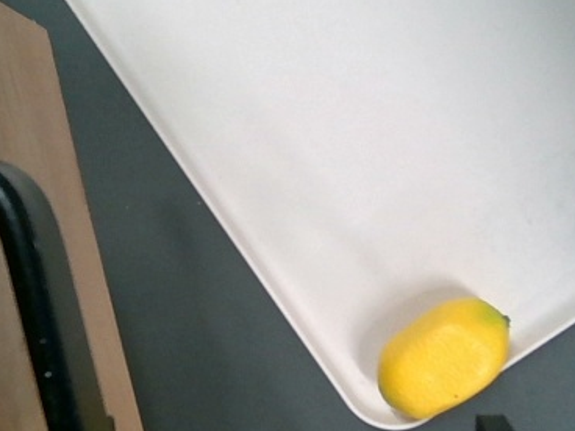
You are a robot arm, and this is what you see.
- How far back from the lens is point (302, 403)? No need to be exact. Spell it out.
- Fifteen inches
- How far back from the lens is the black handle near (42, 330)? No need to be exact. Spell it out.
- Four inches
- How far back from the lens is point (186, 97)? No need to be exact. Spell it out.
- Fifteen inches
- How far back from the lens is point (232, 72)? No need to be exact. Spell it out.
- Fifteen inches
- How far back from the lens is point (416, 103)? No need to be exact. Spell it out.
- Fourteen inches
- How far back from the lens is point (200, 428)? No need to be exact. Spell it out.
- Sixteen inches
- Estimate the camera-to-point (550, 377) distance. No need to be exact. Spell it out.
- Fourteen inches
